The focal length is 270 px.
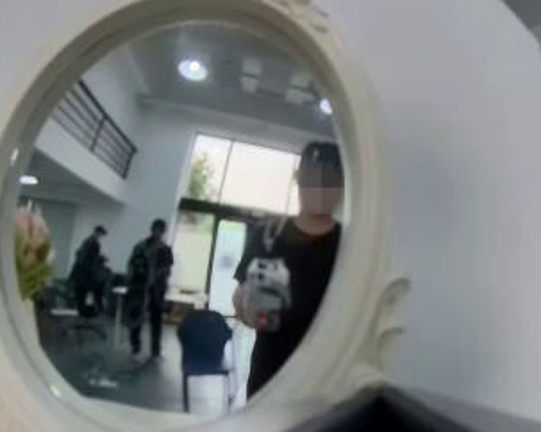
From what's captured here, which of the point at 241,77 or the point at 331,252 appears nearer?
the point at 331,252

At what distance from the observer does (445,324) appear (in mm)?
321

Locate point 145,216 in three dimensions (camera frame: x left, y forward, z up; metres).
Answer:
(0.156, 0.350, 0.001)

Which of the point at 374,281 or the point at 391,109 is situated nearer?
the point at 374,281

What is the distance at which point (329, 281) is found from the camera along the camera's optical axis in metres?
0.296

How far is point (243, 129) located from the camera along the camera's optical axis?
1.218 ft

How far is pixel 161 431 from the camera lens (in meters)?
0.275

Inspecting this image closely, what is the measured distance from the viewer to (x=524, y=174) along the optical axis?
0.396 meters

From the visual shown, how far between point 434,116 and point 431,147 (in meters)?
0.064

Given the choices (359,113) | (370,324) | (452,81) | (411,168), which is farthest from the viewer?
(452,81)

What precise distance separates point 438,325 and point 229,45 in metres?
0.521

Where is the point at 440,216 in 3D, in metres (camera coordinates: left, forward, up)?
(-0.255, 0.356, 0.005)

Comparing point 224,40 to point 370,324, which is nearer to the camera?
point 370,324

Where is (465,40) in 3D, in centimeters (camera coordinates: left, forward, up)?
(-39.1, 45.3, 42.3)

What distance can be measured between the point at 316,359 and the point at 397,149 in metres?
0.316

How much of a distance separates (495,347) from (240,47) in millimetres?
642

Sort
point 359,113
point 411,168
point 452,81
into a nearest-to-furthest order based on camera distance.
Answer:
point 359,113
point 411,168
point 452,81

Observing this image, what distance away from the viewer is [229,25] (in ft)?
1.282

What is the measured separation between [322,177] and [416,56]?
0.327 m

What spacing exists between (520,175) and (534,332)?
34.1 cm

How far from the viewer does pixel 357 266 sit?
0.285 metres

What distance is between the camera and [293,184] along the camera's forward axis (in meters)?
0.347

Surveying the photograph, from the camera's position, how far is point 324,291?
0.967ft
